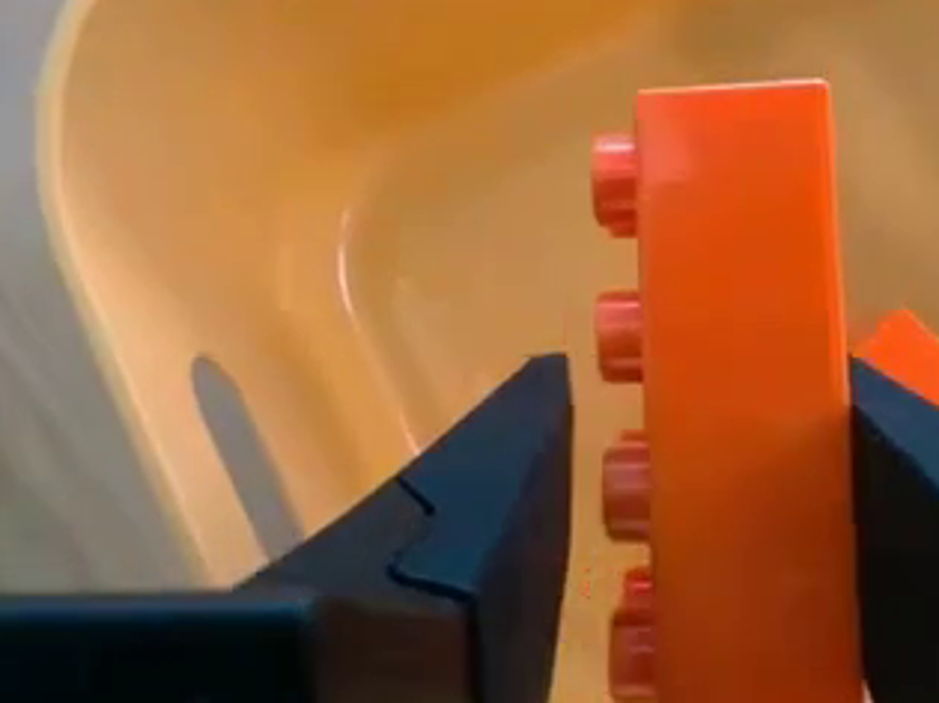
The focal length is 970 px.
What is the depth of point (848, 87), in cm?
20.1
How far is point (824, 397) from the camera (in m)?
0.088
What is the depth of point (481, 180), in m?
0.191
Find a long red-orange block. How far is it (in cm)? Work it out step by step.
Location: (740, 391)
Edges: (645, 429), (848, 420)
Size in pixels = sqrt((848 - 645)**2 + (429 - 420)**2) = 203 px
Physical size ~ 1.9 cm
Depth = focal length * physical size / size in pixels = 970 * 1.9 / 203 = 9.1 cm
